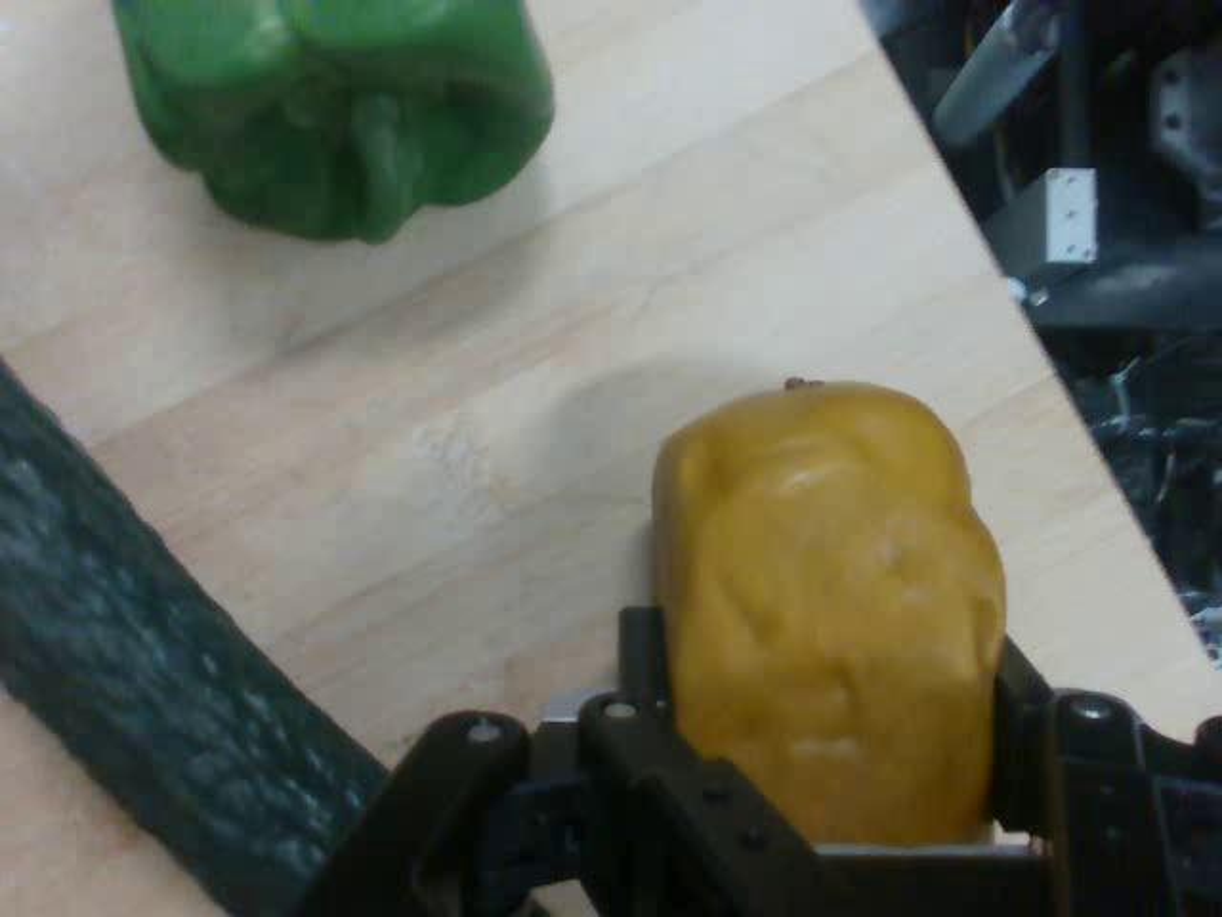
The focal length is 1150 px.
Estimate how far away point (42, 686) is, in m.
0.19
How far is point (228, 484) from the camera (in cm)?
22.3
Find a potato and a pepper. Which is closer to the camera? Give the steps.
Potato: pixel (831, 595), depth ≈ 16.1 cm
Pepper: pixel (335, 106), depth ≈ 18.7 cm
Comparison: 16.1 < 18.7
Closer to the camera: potato
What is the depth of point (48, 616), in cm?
18.8
